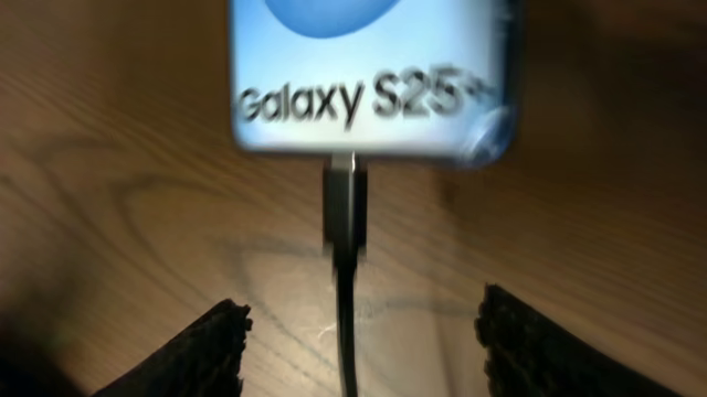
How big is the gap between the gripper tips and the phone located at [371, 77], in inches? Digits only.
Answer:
2.5
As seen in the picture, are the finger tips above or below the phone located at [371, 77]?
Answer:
below
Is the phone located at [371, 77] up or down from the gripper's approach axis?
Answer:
up
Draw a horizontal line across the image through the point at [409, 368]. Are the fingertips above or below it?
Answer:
above
